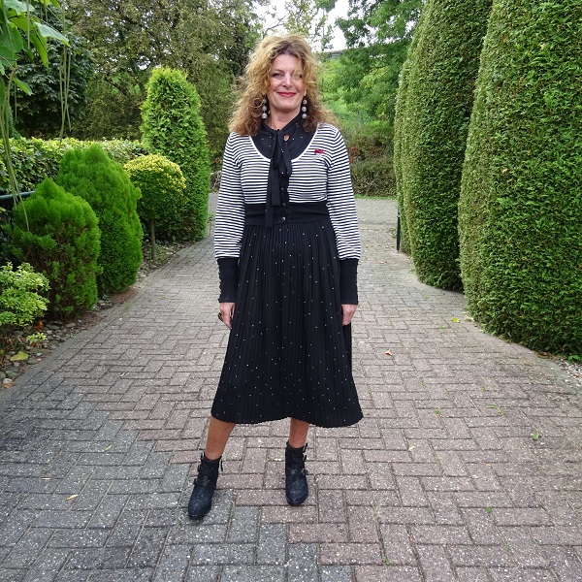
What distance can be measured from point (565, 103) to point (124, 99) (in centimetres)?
1812

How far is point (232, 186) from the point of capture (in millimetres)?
2230

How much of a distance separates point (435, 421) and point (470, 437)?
0.26m

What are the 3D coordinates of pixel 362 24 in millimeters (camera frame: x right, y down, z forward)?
(2483, -9274, 17781)

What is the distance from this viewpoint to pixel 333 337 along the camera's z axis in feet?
7.30

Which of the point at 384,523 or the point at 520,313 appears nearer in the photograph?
the point at 384,523

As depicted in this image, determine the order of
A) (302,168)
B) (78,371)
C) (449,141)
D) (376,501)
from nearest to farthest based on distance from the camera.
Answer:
(302,168) < (376,501) < (78,371) < (449,141)

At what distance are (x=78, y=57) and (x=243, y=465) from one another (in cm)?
1124

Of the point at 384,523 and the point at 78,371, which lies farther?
the point at 78,371

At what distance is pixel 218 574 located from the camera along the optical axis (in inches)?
81.2

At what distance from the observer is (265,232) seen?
2.19 meters

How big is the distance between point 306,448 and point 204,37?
60.8ft

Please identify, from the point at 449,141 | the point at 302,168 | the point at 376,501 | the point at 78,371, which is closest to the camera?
the point at 302,168

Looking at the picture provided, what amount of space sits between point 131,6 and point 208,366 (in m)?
16.5

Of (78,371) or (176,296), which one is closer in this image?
(78,371)

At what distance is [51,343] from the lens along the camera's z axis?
453 centimetres

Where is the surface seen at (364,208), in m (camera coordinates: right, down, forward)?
(2.27, -2.57, 15.84)

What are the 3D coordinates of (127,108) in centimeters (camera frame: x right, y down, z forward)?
(-616, -689, 1923)

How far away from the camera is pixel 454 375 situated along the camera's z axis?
397 cm

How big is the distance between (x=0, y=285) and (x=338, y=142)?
315 cm

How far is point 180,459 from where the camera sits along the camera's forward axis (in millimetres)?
2844

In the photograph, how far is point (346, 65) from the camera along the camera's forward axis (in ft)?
61.0

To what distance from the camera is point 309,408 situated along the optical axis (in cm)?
230
